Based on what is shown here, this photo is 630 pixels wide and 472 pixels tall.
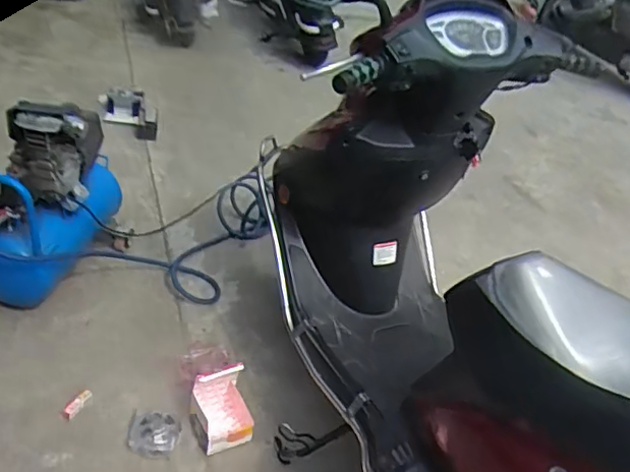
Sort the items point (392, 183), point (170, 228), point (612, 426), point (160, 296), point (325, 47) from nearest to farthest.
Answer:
1. point (612, 426)
2. point (392, 183)
3. point (160, 296)
4. point (170, 228)
5. point (325, 47)

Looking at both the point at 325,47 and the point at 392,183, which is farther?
the point at 325,47

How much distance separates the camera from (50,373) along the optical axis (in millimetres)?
1518

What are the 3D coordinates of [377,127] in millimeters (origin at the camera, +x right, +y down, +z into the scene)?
(120, -209, 1195)

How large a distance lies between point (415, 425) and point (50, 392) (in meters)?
0.882

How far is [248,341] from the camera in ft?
5.438

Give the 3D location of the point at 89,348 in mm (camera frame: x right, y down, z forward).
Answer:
(-591, 294, 1603)

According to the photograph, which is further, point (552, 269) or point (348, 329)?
point (348, 329)

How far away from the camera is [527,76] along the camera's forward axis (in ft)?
3.924

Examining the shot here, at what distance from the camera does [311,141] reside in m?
1.422

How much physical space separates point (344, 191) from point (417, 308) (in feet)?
1.196

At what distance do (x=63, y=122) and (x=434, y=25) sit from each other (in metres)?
0.920

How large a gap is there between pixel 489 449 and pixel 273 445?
1.984 feet

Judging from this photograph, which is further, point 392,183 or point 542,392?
point 392,183

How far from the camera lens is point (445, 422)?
3.490 feet

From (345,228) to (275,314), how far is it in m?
0.539

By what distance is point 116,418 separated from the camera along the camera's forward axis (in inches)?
56.80

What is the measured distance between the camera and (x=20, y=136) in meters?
1.504

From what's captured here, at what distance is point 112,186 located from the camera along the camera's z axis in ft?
5.760

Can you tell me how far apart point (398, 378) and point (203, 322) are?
2.171ft

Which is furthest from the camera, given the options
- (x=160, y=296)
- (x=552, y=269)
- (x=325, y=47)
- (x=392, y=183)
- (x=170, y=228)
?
(x=325, y=47)

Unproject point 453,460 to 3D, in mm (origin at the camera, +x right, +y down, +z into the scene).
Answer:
(232, 376, 1040)

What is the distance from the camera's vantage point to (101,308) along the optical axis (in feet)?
5.626
